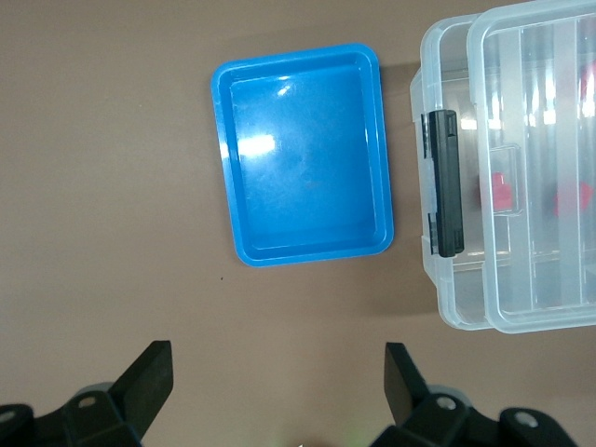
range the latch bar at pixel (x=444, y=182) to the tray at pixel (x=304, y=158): 24.7 cm
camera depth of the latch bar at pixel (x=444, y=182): 43.5 cm
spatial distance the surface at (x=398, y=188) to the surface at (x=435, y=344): 29.1 cm
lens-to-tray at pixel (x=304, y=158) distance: 60.6 cm
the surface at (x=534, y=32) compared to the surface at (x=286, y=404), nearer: The surface at (x=534, y=32)
